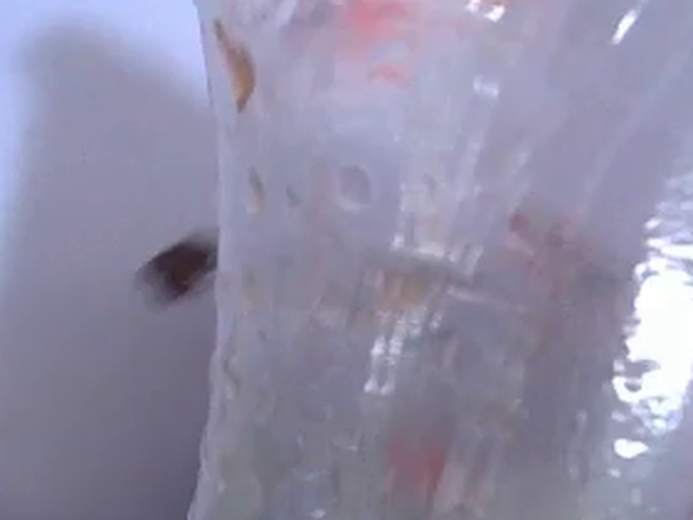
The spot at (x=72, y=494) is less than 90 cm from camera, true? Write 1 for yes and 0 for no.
1
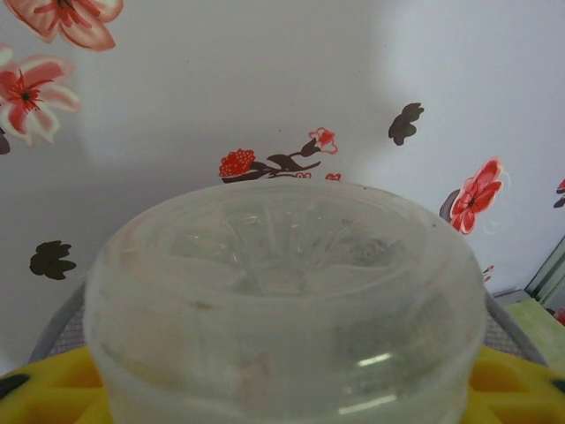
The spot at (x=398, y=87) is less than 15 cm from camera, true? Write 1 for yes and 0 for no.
0
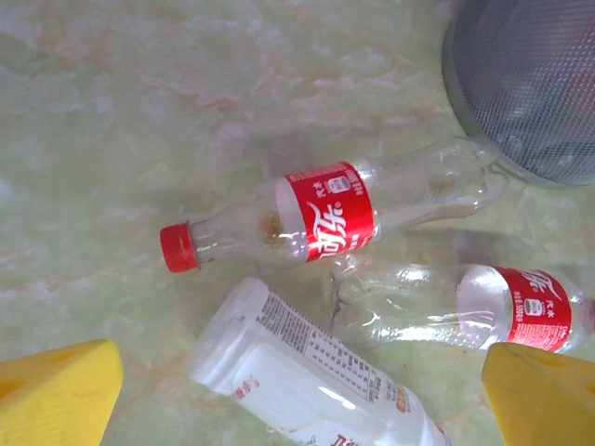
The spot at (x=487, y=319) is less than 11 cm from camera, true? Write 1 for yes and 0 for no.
0
